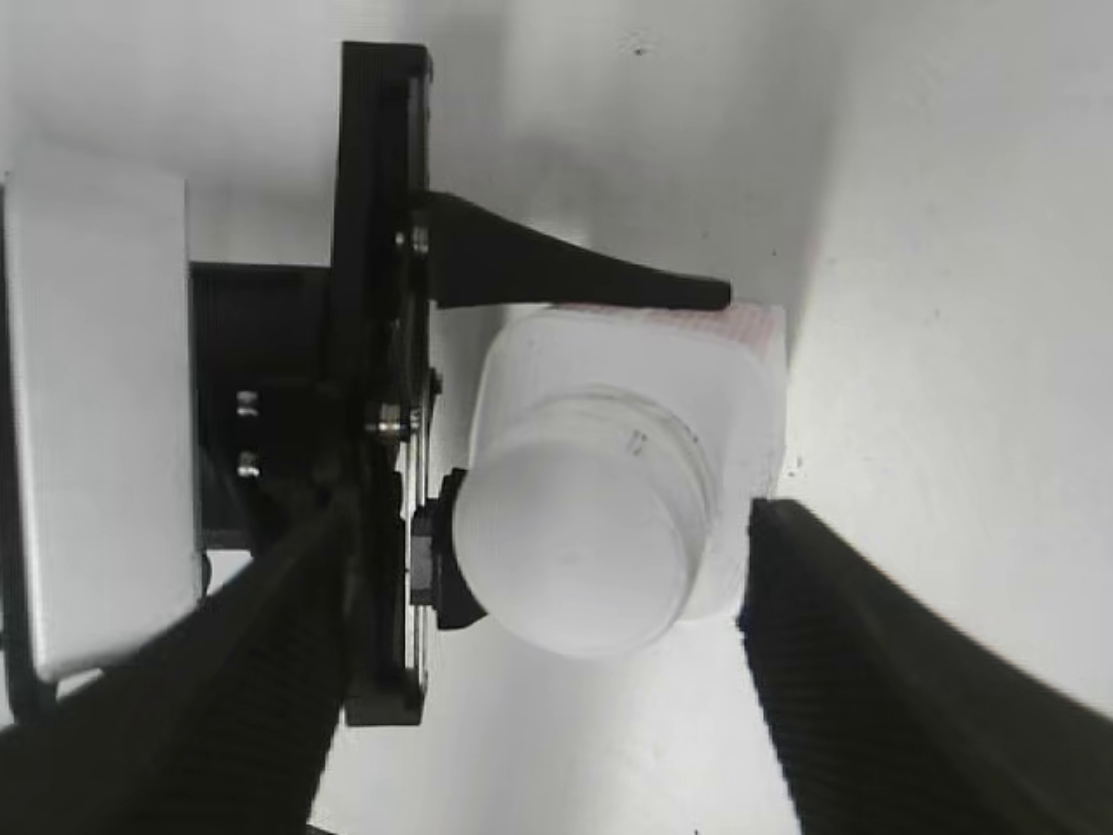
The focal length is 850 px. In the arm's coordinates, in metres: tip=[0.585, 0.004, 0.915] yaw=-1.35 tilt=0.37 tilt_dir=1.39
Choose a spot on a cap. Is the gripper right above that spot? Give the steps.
Cap: pixel (574, 548)
Spot straight below the gripper: (577, 529)
Offset right in the picture ≈ -0.001 m
Offset up in the picture ≈ -0.004 m
Picture right, in the arm's axes = (cos(yaw), sin(yaw)) = (cos(-1.35), sin(-1.35)) = (0.219, -0.976)
Picture up, in the arm's axes = (-sin(yaw), cos(yaw)) = (0.976, 0.219)
Move = offset right * picture right + offset up * picture up = -0.001 * (0.219, -0.976) + (-0.004) * (0.976, 0.219) = (-0.004, 0.000) m
Goal = tip + move = (0.585, 0.004) + (-0.004, 0.000) = (0.581, 0.004) m
Length of the move = sqrt((-0.004)^2 + 0.000^2) = 0.004 m
Lined up (within 0.02 m)? 0.004 < 0.02, so yes
